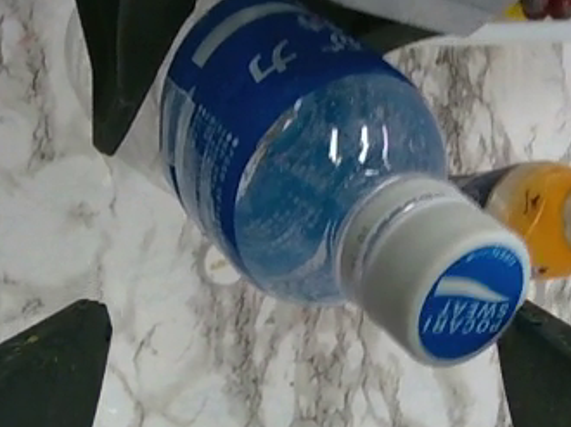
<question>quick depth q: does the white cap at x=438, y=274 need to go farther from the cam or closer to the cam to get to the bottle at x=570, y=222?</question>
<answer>farther</answer>
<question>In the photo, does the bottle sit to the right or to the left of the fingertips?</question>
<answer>right</answer>
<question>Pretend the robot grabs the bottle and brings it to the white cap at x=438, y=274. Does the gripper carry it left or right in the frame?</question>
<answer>left</answer>
